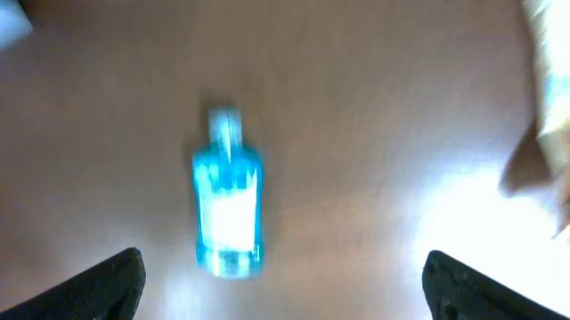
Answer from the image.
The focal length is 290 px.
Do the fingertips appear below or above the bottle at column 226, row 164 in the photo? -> Below.
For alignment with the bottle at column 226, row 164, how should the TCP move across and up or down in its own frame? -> 0.060 m left, 0.061 m down.
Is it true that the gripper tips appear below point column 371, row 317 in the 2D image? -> No.
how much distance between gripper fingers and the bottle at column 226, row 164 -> 0.222 m.
